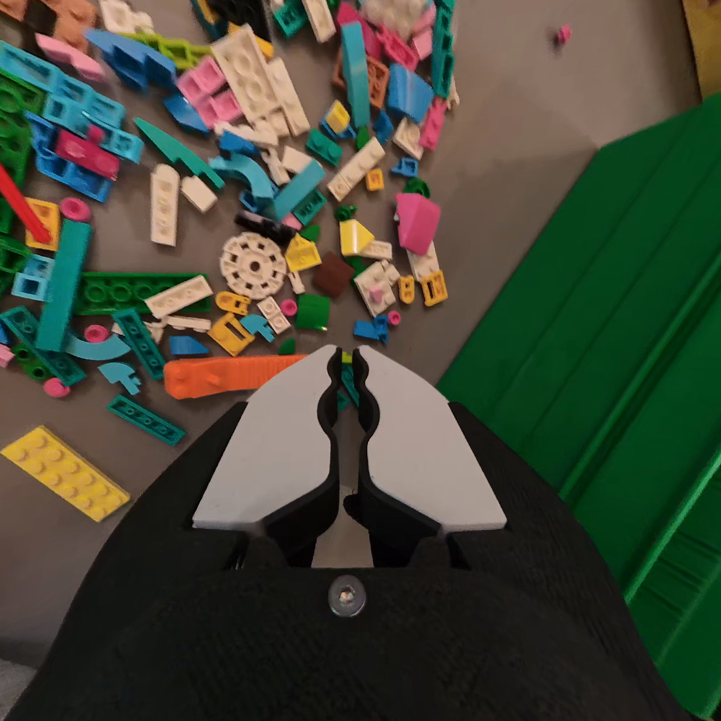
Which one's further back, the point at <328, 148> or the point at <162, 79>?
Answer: point at <328, 148>
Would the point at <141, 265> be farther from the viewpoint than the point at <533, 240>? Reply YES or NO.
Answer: NO.
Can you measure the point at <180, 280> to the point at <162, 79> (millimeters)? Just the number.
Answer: 69
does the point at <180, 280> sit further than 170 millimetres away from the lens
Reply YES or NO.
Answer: NO.
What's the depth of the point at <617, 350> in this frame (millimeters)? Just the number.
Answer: 136
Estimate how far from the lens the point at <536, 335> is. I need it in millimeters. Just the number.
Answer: 173
